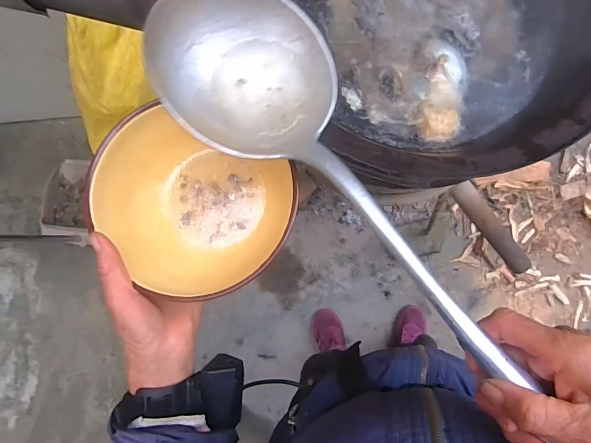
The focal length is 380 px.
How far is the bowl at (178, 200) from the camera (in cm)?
35.8
